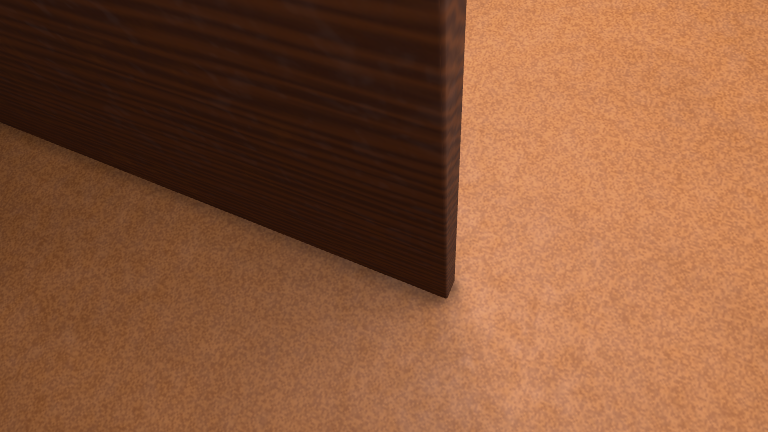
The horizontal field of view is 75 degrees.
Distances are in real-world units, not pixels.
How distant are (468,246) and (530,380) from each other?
0.307 metres

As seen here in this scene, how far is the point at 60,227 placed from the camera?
1.273 m

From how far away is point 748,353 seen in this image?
3.211ft

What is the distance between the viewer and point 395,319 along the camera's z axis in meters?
1.085

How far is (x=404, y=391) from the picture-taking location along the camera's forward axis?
1.029m

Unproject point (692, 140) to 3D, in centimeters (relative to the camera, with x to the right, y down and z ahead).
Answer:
(71.2, -17.4, 115.6)

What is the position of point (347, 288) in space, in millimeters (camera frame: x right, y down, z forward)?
(-82, 163, 1124)

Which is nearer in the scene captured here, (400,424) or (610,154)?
(400,424)

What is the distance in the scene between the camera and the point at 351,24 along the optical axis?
361mm

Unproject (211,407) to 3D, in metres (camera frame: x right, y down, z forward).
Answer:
(-0.367, 0.407, 1.063)

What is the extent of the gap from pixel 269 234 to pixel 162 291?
28.1 cm

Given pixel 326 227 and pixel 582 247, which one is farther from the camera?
pixel 582 247

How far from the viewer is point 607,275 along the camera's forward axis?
41.97 inches

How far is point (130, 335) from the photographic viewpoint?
1144 mm

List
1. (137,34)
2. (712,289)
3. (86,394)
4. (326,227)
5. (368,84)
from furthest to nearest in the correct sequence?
(86,394), (712,289), (326,227), (137,34), (368,84)

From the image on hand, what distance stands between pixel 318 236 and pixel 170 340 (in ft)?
1.399

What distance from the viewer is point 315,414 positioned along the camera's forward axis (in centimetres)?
103.3

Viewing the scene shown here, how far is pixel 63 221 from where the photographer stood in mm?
1279

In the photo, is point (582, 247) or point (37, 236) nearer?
point (582, 247)

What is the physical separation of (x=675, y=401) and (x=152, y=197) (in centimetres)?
125.8

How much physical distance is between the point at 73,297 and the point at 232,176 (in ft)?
2.038

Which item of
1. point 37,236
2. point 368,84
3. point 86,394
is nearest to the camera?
point 368,84

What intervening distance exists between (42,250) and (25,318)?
0.557 ft
